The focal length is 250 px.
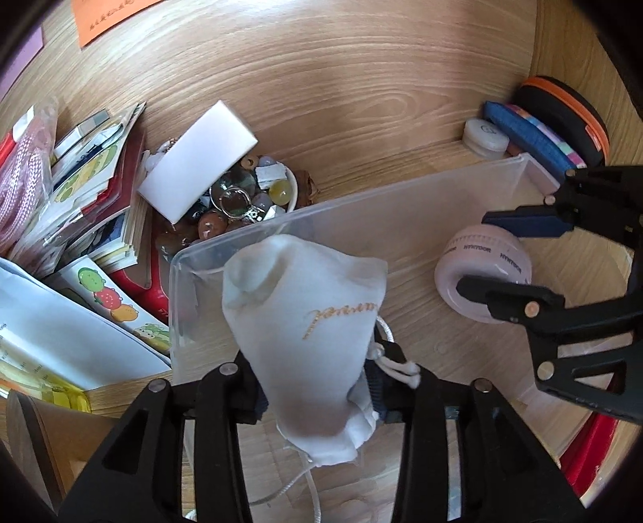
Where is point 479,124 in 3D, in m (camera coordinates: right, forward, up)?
(0.207, 0.240, 0.178)

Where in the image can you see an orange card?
[100, 15]

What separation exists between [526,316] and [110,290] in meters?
0.202

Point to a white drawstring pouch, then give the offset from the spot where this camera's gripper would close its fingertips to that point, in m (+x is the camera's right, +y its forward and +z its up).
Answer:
(305, 322), offset (-0.005, -0.052, 0.015)

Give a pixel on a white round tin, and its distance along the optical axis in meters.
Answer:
(484, 136), 0.230 meters

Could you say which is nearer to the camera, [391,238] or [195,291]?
[195,291]

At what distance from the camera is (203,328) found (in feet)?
0.552

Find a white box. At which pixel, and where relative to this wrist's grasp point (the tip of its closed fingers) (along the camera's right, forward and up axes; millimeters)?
(197, 160), offset (-67, -16, 89)

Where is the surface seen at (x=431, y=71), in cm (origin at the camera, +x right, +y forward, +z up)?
(11.6, 18.4, 19.9)

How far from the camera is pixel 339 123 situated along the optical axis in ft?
0.675

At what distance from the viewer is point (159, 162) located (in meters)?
0.106

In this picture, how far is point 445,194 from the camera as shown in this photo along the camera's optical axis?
0.134 m

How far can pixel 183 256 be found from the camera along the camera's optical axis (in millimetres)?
114

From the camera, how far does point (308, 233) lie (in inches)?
5.17

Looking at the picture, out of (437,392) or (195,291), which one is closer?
(437,392)

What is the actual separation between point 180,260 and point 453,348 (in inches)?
6.84

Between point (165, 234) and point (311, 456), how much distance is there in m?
0.152

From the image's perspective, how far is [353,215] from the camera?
0.420 feet

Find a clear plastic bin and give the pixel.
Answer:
(361, 197)

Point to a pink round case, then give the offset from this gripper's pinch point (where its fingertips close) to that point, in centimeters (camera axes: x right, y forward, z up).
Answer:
(484, 270), offset (8.3, -2.4, 2.9)

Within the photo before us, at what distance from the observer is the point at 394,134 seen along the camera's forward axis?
23.6cm

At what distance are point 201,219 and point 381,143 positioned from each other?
200mm
